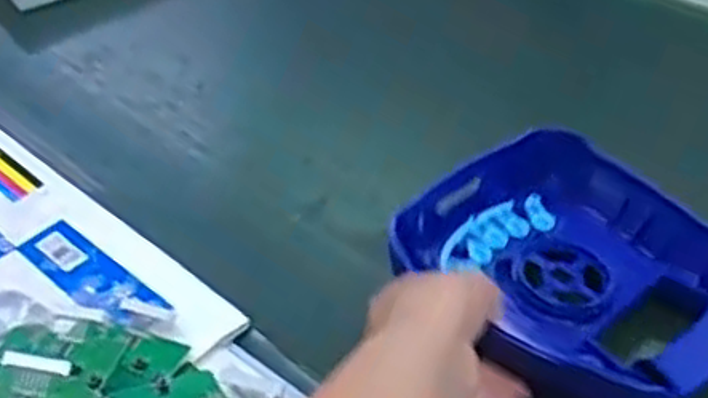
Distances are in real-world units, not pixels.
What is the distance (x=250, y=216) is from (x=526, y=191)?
18.2 centimetres

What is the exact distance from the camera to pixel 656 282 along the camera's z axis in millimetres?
596

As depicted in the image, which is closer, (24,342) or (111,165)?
(24,342)

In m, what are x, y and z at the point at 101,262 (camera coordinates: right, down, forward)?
(-0.160, 0.041, 0.615)

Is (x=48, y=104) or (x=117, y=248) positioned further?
(x=48, y=104)

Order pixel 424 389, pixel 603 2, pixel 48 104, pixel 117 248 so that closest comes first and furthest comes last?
pixel 424 389 → pixel 117 248 → pixel 48 104 → pixel 603 2

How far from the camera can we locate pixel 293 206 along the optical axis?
69.1 cm

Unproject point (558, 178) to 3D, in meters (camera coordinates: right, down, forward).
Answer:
(0.127, -0.014, 0.644)

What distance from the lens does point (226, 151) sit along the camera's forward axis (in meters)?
0.725

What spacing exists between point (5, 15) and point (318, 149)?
416 mm

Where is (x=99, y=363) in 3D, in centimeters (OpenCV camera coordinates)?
(-13.4, 8.7, 51.5)

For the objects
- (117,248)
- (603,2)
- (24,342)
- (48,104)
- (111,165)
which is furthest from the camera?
(603,2)

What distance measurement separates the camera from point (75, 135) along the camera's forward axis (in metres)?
0.739

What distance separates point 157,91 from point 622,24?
41.0 cm

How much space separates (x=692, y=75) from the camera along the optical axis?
0.852 metres

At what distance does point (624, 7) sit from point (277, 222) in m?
0.412

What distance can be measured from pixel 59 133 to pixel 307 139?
19.0 centimetres

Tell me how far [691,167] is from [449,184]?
0.300m

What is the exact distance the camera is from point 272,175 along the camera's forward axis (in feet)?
2.324

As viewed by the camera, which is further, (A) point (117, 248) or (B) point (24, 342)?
(A) point (117, 248)

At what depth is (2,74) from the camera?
84.2 cm

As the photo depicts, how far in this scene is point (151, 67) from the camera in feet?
2.724

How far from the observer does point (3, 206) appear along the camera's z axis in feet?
2.165
